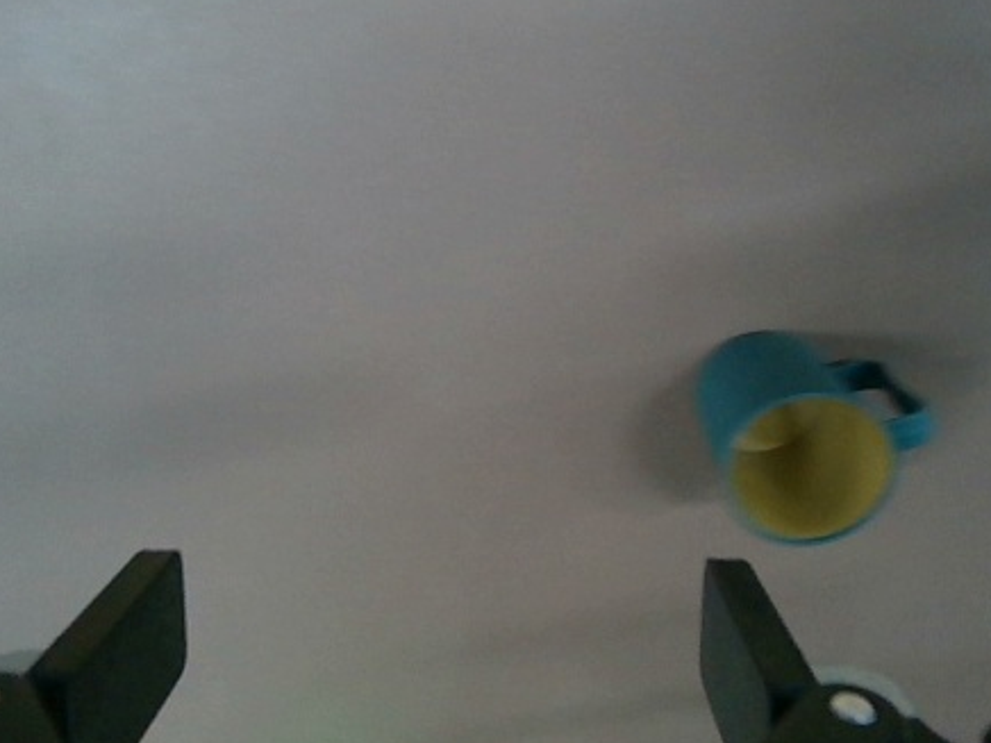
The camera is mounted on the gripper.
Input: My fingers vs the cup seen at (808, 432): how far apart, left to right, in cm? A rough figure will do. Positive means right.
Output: +18
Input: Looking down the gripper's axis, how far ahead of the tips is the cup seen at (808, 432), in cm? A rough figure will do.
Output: 32
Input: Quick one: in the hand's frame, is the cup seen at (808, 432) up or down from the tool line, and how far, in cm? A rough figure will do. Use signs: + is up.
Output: -6
